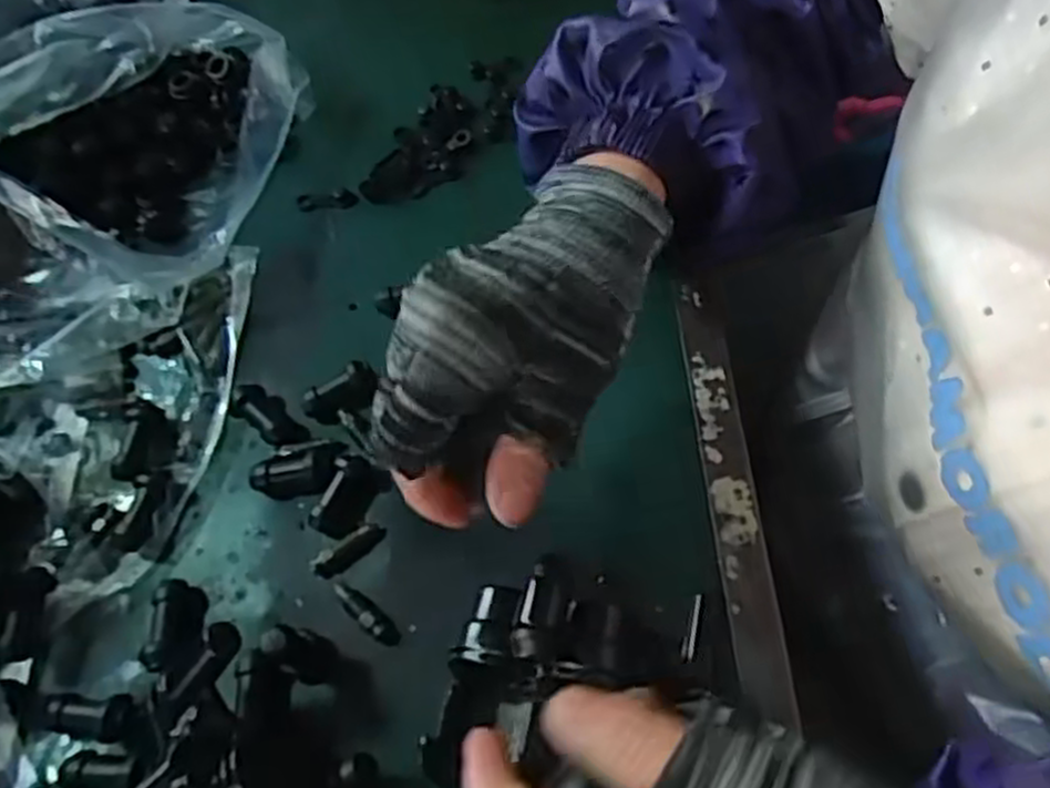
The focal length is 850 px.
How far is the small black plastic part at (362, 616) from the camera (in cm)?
33.4
